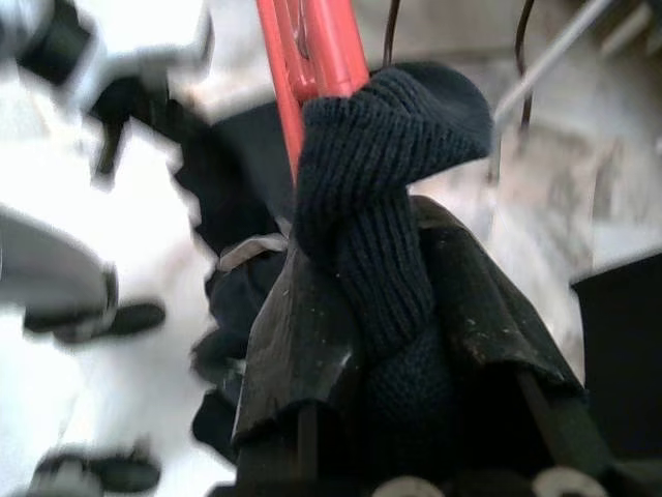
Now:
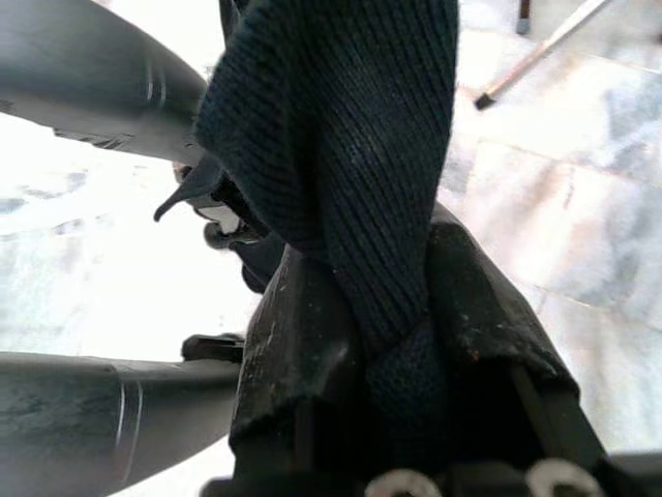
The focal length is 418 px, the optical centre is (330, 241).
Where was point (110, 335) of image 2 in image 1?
out of view
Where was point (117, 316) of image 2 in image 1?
out of view
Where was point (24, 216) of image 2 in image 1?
out of view
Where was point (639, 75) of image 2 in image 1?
[473, 204]
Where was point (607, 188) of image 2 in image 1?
hidden
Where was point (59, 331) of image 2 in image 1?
out of view
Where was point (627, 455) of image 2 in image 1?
on the gripper
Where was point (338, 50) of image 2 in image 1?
moved
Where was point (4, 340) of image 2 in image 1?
out of view
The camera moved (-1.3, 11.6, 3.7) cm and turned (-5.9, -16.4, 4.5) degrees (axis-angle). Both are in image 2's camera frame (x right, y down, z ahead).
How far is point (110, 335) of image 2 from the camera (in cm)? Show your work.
Same point in image 1: out of view, so can't triangulate
Estimated depth ≈ 85.2 cm
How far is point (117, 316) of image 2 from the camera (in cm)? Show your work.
Same point in image 1: out of view, so can't triangulate
Estimated depth ≈ 86.0 cm
